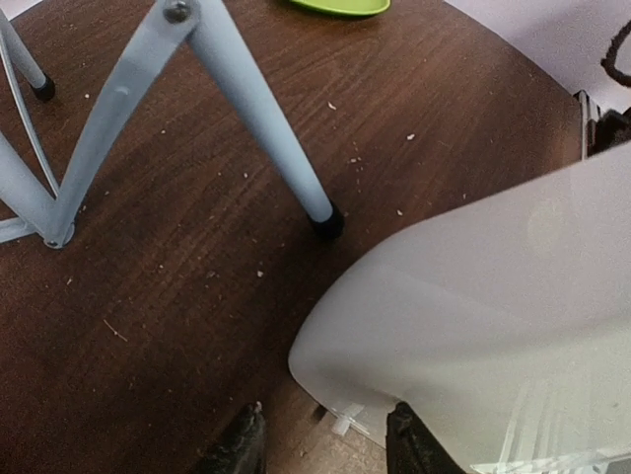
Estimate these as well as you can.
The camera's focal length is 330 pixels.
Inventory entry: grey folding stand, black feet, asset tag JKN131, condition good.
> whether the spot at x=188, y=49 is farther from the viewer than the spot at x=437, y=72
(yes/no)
No.
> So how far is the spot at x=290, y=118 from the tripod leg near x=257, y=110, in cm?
14.9 centimeters.
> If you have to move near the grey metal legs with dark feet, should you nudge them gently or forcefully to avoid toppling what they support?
Gently
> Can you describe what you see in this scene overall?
A dark brown, wood-look surface is scattered with small pale specks, and grey metal legs with black feet stand on it at the left. A large, smooth white object with a rounded corner fills much of the right side. Part of a bright green item shows at the top edge.
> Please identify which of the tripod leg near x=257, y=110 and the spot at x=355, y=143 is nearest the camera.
The tripod leg near x=257, y=110.
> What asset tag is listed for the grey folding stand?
Asset tag JKN131
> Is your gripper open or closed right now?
Your gripper is open, with a gap between its two dark fingers.
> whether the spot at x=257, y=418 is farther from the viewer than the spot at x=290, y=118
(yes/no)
No.
